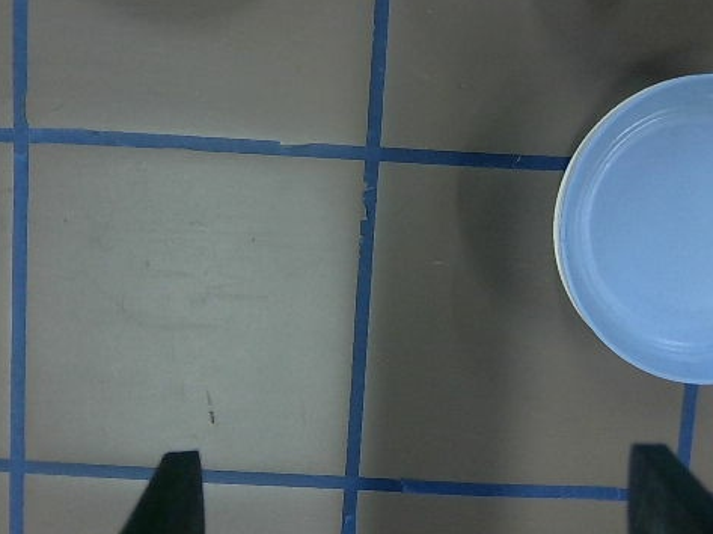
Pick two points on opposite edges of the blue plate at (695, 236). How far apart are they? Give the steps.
Real span ≈ 20.4 cm
Opposite edges: (694, 76), (694, 382)
Apparent span = 382 − 76 = 306 px
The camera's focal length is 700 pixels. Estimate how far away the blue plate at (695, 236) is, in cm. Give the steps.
Depth = focal length × real span ÷ apparent span = 700 × 20.4 ÷ 306 = 46.7 cm
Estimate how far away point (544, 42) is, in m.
0.482
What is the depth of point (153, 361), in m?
0.503
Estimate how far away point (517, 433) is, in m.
0.511
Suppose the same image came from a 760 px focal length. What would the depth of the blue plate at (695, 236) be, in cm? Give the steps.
Depth = focal length × real span ÷ apparent span = 760 × 20.4 ÷ 306 = 50.7 cm
